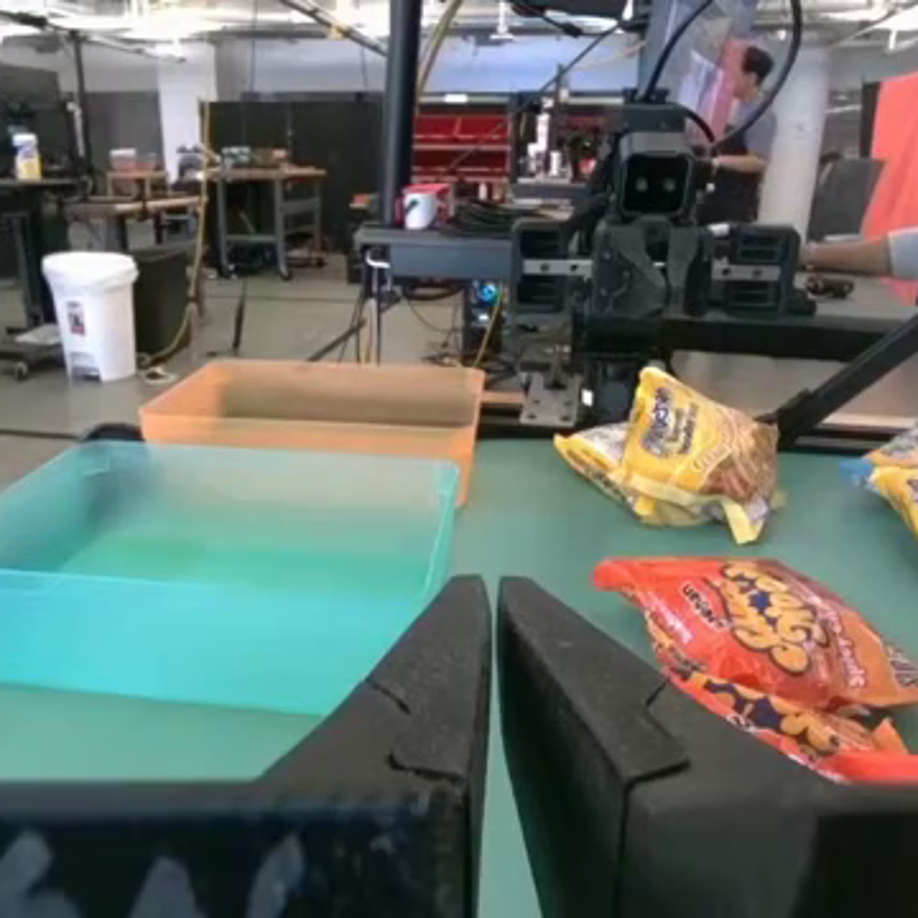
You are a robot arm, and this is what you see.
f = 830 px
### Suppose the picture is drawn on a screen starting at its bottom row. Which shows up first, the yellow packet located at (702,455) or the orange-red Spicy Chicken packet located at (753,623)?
The orange-red Spicy Chicken packet.

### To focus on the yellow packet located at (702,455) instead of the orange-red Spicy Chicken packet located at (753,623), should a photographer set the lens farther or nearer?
Farther.

